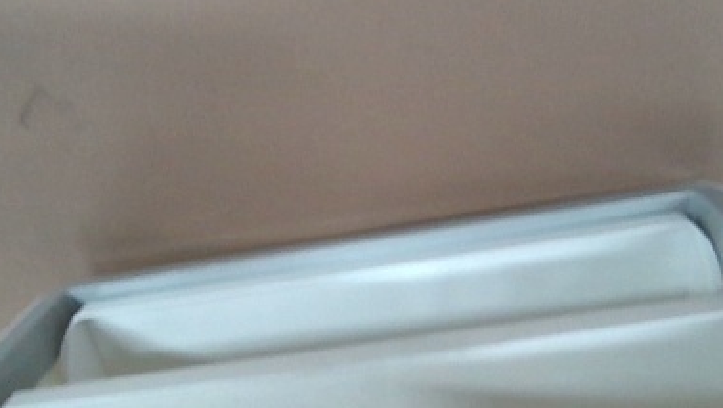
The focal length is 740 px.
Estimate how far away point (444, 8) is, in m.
0.270
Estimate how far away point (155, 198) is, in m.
0.312
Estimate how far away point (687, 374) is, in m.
0.224
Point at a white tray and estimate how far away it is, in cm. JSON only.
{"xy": [645, 259], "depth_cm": 27.9}
